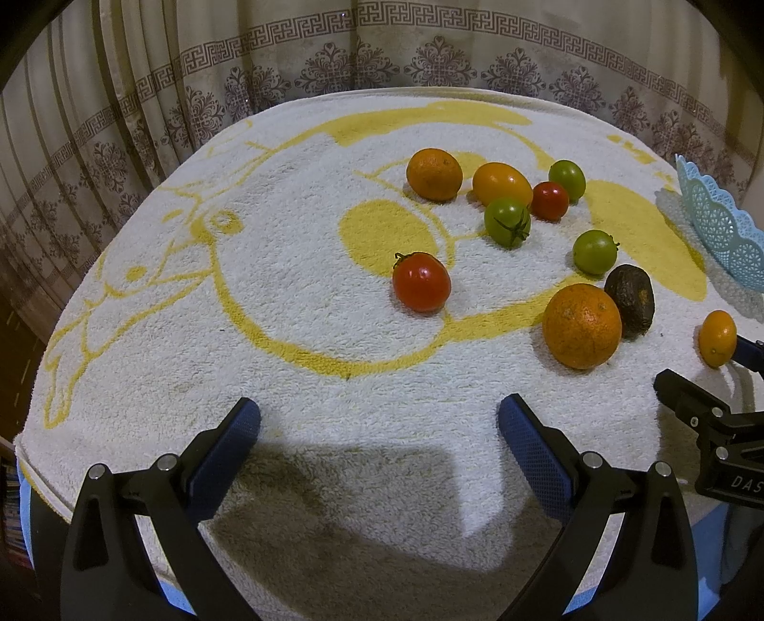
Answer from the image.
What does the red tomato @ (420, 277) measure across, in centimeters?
About 2.6 cm across.

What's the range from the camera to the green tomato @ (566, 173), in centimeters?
17.5 cm from the camera.

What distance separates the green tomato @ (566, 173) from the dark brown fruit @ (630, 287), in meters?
Close to 0.119 m.

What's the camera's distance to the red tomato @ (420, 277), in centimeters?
The red tomato @ (420, 277) sits about 12.5 cm away.

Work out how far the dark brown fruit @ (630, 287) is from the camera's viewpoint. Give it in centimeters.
Maybe 10.9 cm.

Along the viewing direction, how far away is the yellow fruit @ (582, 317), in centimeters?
Roughly 9.8 cm from the viewpoint.

